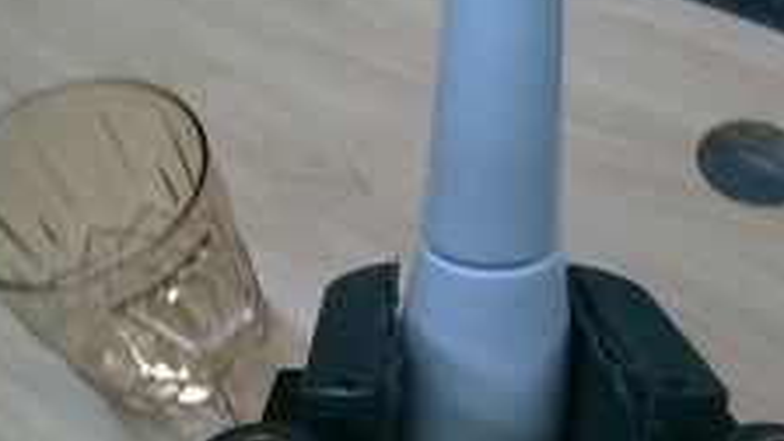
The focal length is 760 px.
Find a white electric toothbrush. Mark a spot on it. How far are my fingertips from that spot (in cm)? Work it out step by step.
Where the fingertips would meet: at (475, 323), depth: about 11.2 cm
White electric toothbrush: at (484, 316), depth: about 8.5 cm
Forward = object depth - fingertip depth = 8.5 - 11.2 = -2.7 cm
Right of the fingertips: about -0.1 cm
Down from the fingertips: about -0.2 cm
Total distance = sqrt(forward^2 + right^2 + down^2) = sqrt((-2.7)^2 + (-0.1)^2 + (-0.2)^2) = 2.7 cm
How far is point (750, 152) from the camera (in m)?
0.334
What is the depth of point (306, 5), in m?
0.403
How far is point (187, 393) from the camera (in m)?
0.272
